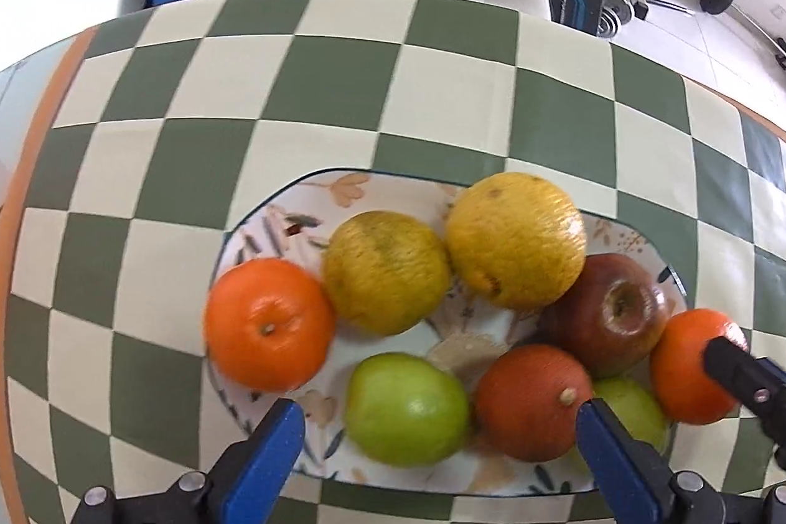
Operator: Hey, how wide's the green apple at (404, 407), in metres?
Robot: 0.053 metres
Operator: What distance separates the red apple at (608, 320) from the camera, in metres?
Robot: 0.155 metres
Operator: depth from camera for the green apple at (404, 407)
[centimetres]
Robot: 14.6 centimetres
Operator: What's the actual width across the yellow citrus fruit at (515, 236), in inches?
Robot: 2.2 inches
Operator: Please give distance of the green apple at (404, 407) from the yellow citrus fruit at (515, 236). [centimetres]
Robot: 7.9 centimetres
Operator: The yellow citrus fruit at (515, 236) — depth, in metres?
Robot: 0.136 metres
